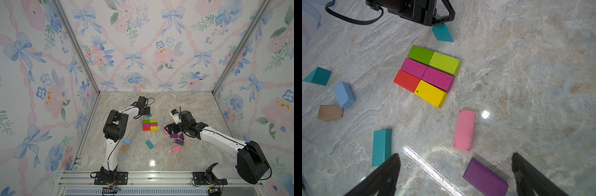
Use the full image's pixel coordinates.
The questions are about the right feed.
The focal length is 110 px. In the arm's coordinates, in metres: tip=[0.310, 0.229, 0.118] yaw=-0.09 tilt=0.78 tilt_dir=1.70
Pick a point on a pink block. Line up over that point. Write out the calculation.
Pink block: pixel (464, 130)
Spot straight below the gripper: (470, 146)
Gap right in the picture ≈ -0.009 m
Gap up in the picture ≈ 0.023 m
Picture right, in the arm's axes = (cos(yaw), sin(yaw)) = (cos(-0.09), sin(-0.09)) = (0.996, -0.090)
Picture up, in the arm's axes = (-sin(yaw), cos(yaw)) = (0.090, 0.996)
Move = gap right × picture right + gap up × picture up = -0.009 × (0.996, -0.090) + 0.023 × (0.090, 0.996) = (-0.007, 0.024) m
Target = tip + move = (0.310, 0.229) + (-0.007, 0.024) = (0.303, 0.253) m
Length of the move = √((-0.007)² + 0.024²) = 0.025 m
Lined up to begin with (within 0.02 m)? 0.025 ≥ 0.02, so no
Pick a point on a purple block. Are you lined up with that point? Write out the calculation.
Purple block: pixel (485, 179)
Spot straight below the gripper: (470, 146)
Gap right in the picture ≈ 0.020 m
Gap up in the picture ≈ -0.041 m
Picture right, in the arm's axes = (cos(yaw), sin(yaw)) = (cos(-0.09), sin(-0.09)) = (0.996, -0.090)
Picture up, in the arm's axes = (-sin(yaw), cos(yaw)) = (0.090, 0.996)
Move = gap right × picture right + gap up × picture up = 0.020 × (0.996, -0.090) + (-0.041) × (0.090, 0.996) = (0.016, -0.043) m
Target = tip + move = (0.310, 0.229) + (0.016, -0.043) = (0.326, 0.186) m
Length of the move = √(0.016² + (-0.043)²) = 0.046 m
Lined up (within 0.02 m)? 0.046 ≥ 0.02, so no
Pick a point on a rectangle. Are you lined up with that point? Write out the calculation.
Rectangle: pixel (428, 75)
Spot straight below the gripper: (470, 146)
Gap right in the picture ≈ -0.082 m
Gap up in the picture ≈ 0.122 m
Picture right, in the arm's axes = (cos(yaw), sin(yaw)) = (cos(-0.09), sin(-0.09)) = (0.996, -0.090)
Picture up, in the arm's axes = (-sin(yaw), cos(yaw)) = (0.090, 0.996)
Move = gap right × picture right + gap up × picture up = -0.082 × (0.996, -0.090) + 0.122 × (0.090, 0.996) = (-0.071, 0.129) m
Target = tip + move = (0.310, 0.229) + (-0.071, 0.129) = (0.239, 0.358) m
Length of the move = √((-0.071)² + 0.129²) = 0.147 m
Lined up (within 0.02 m)? 0.147 ≥ 0.02, so no
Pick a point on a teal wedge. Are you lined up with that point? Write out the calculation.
Teal wedge: pixel (443, 33)
Spot straight below the gripper: (470, 146)
Gap right in the picture ≈ -0.053 m
Gap up in the picture ≈ 0.206 m
Picture right, in the arm's axes = (cos(yaw), sin(yaw)) = (cos(-0.09), sin(-0.09)) = (0.996, -0.090)
Picture up, in the arm's axes = (-sin(yaw), cos(yaw)) = (0.090, 0.996)
Move = gap right × picture right + gap up × picture up = -0.053 × (0.996, -0.090) + 0.206 × (0.090, 0.996) = (-0.034, 0.210) m
Target = tip + move = (0.310, 0.229) + (-0.034, 0.210) = (0.276, 0.439) m
Length of the move = √((-0.034)² + 0.210²) = 0.213 m
Lined up (within 0.02 m)? 0.213 ≥ 0.02, so no
